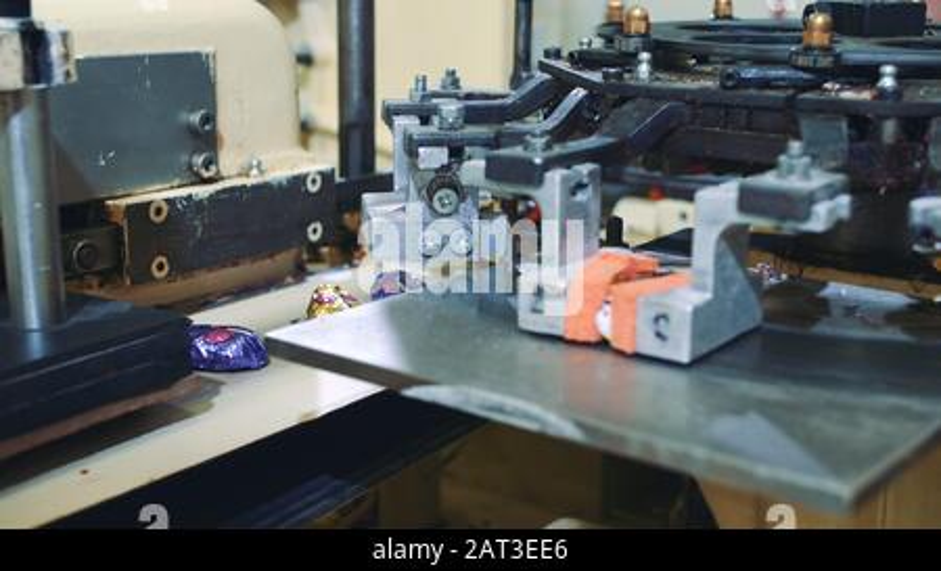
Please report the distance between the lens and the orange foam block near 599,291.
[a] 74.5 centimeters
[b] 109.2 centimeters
a
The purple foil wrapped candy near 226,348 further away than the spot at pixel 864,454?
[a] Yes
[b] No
a
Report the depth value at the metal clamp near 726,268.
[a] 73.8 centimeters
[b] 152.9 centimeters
a
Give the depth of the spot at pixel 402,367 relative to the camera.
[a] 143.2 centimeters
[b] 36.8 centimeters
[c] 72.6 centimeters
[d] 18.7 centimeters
c
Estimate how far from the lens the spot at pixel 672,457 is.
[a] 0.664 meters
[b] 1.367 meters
a
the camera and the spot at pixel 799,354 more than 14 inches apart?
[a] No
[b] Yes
b
